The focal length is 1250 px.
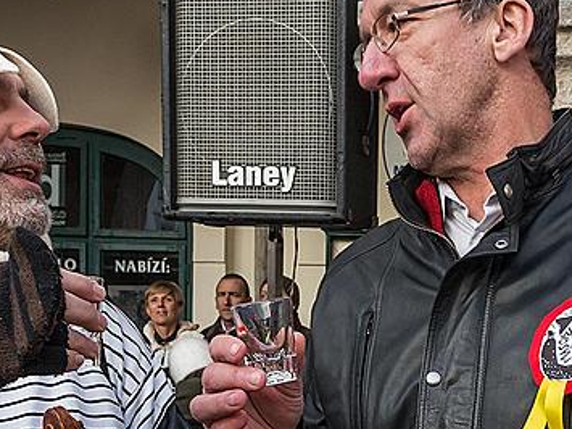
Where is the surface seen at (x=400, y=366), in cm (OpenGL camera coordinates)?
(16, -22, -176)

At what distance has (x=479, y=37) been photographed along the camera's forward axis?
189cm

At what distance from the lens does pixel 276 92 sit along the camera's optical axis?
297 cm

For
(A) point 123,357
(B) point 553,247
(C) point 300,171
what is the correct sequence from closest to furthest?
(B) point 553,247 → (A) point 123,357 → (C) point 300,171

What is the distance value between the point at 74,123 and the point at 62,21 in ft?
2.27

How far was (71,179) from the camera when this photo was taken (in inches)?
343

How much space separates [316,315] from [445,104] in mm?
387

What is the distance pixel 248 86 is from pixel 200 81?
4.9 inches

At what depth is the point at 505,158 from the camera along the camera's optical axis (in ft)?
6.00

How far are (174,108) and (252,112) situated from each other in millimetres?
205

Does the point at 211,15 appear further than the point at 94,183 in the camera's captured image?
No

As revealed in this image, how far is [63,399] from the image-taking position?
6.32 ft

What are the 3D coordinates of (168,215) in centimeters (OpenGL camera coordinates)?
(-28, 0, -300)

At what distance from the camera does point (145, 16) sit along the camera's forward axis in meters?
8.51

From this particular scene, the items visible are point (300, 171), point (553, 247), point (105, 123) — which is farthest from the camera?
point (105, 123)

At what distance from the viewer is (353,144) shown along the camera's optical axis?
2.94 m

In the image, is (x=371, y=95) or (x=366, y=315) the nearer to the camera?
(x=366, y=315)

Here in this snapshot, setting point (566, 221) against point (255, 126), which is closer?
point (566, 221)

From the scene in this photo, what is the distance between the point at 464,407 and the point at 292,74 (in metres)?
1.44

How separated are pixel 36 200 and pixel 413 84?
0.62 m

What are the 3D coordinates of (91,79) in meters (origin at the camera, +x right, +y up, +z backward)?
(-1.33, 0.92, -8.59)

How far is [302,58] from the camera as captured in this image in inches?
116

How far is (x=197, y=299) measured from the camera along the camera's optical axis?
8348 millimetres
